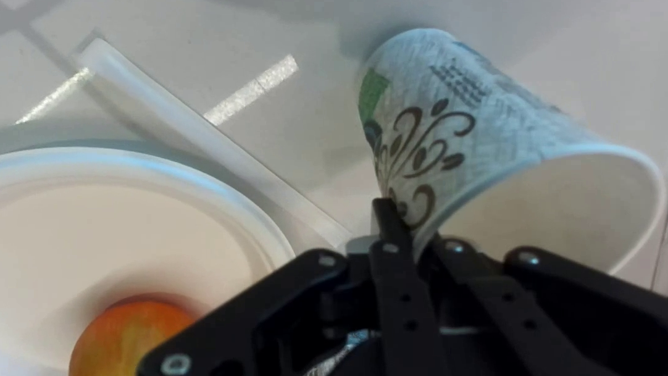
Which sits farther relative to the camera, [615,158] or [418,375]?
[615,158]

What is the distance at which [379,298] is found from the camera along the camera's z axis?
3.89 inches

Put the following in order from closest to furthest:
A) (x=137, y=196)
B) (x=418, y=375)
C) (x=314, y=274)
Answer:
(x=418, y=375), (x=314, y=274), (x=137, y=196)

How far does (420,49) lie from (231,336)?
0.14 meters

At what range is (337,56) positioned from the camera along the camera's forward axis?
0.22m

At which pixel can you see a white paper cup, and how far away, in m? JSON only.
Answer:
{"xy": [443, 107], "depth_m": 0.150}

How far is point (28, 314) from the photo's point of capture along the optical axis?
10.70 inches

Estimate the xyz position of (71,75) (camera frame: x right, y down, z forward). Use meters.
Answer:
(-0.116, -0.050, 0.194)

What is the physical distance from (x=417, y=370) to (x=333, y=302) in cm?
4.7

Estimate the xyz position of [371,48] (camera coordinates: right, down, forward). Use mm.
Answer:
(18, -67, 218)

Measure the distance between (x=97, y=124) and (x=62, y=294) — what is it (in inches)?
4.79

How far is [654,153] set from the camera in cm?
30.2

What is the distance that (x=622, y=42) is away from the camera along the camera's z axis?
246 millimetres

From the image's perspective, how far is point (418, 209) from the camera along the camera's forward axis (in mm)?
136

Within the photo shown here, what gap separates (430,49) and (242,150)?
10.7cm

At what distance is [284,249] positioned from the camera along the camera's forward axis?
10.65 inches

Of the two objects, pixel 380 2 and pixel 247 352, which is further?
pixel 380 2

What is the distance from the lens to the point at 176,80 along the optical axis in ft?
0.68
